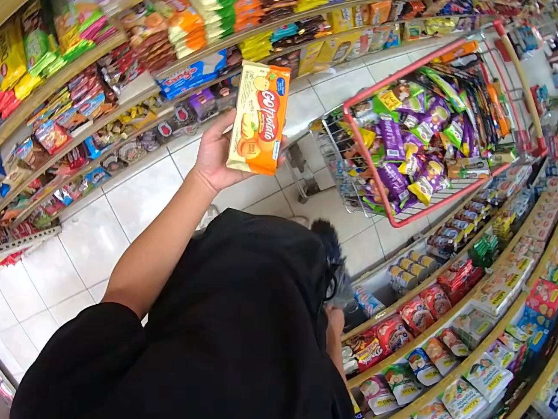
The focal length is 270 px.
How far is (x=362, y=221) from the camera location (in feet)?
4.49

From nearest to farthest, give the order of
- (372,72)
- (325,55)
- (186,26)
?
(186,26) < (325,55) < (372,72)

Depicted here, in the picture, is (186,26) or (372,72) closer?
(186,26)

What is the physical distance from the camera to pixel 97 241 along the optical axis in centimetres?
109.0

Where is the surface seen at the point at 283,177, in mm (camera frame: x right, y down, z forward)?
(21, -148, 1239)

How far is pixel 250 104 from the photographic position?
0.34 metres

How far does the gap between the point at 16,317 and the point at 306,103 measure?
2.35 meters

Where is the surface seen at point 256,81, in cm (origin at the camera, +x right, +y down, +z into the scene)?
(-2.4, -17.5, 33.2)

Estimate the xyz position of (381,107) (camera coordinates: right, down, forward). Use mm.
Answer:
(286, -266, 637)

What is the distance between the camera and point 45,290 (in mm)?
1002

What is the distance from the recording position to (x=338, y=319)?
0.61m

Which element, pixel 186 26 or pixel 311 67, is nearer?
pixel 186 26

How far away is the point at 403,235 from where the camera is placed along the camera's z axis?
1405 mm

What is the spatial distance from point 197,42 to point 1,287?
6.428ft

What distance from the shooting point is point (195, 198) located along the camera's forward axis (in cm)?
36.3

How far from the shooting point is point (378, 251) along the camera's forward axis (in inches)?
54.74

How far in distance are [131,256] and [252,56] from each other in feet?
2.24

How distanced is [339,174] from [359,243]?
2.511 feet

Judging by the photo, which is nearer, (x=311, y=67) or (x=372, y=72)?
(x=311, y=67)

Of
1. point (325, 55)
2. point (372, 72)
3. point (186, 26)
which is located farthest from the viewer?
point (372, 72)

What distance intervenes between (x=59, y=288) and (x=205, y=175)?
1.37m

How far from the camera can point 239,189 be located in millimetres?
1183

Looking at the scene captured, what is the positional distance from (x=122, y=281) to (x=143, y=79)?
1.665 feet
